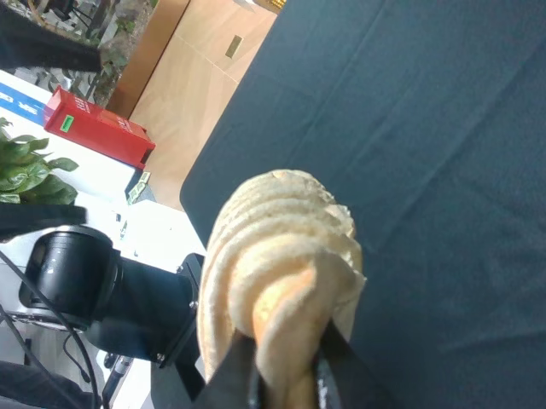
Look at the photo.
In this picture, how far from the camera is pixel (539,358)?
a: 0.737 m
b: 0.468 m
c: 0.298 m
c
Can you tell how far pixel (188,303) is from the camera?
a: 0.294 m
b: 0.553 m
b
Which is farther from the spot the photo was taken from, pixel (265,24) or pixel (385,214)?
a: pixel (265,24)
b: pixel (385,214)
a
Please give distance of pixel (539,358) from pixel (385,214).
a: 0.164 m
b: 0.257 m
a
